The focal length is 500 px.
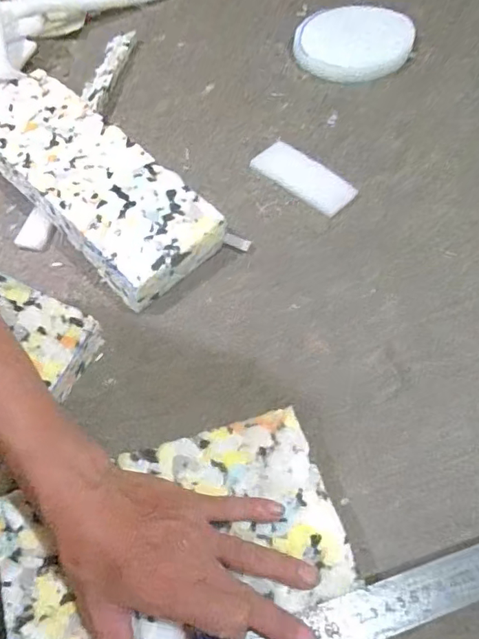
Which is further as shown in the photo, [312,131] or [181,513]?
[312,131]

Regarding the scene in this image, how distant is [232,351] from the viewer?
1.498 ft

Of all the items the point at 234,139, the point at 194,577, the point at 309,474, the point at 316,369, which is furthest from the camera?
the point at 234,139

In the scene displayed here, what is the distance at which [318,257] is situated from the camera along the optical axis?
52.7cm

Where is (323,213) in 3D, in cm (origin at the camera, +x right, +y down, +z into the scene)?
(8.7, -11.3, 55.9)

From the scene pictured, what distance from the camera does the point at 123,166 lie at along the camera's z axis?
1.599ft

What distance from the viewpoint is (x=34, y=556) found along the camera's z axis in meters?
0.31

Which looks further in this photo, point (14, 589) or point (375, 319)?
point (375, 319)

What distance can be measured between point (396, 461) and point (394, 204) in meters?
0.29

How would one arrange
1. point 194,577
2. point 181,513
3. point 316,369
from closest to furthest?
point 194,577 → point 181,513 → point 316,369

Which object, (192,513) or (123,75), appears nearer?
(192,513)

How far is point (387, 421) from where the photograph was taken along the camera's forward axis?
435 mm

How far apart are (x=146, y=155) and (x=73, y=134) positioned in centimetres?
8.2

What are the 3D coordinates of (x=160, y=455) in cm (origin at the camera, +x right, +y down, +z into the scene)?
(-5.9, 9.9, 35.2)

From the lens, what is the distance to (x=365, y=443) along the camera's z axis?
42.0 cm

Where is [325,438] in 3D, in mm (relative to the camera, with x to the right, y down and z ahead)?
(69, 98, 416)

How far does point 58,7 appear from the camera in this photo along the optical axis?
675mm

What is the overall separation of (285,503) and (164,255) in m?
0.23

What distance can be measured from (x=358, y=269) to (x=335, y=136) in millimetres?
189

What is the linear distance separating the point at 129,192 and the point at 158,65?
0.30 meters

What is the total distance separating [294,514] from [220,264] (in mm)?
255

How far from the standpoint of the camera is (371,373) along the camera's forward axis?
1.501 feet

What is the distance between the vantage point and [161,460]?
1.151ft
